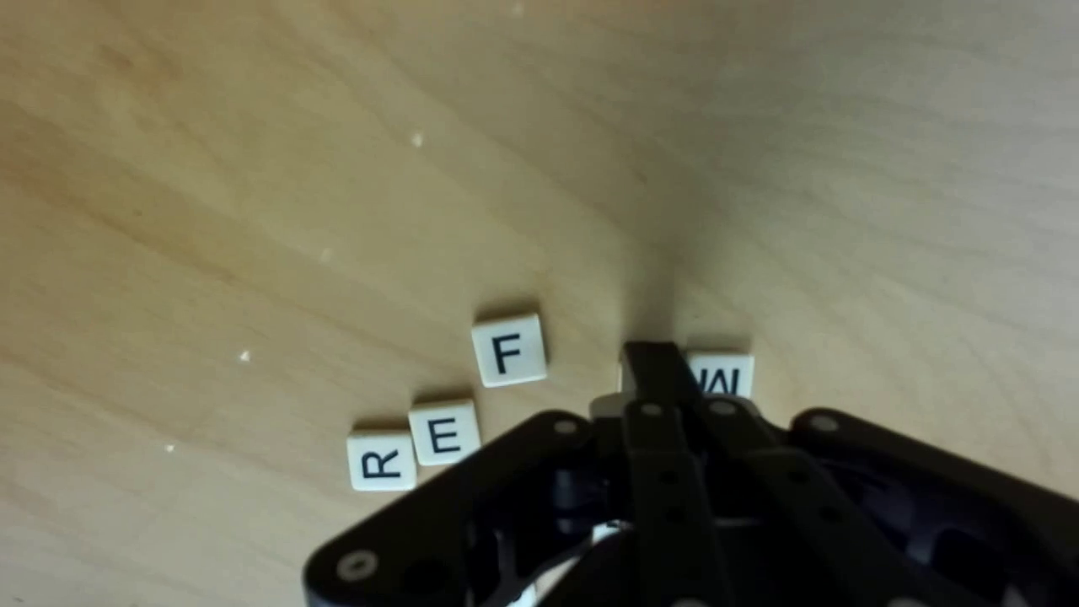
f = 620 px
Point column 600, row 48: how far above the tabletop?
~0.0 inches
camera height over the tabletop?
~6.4 inches
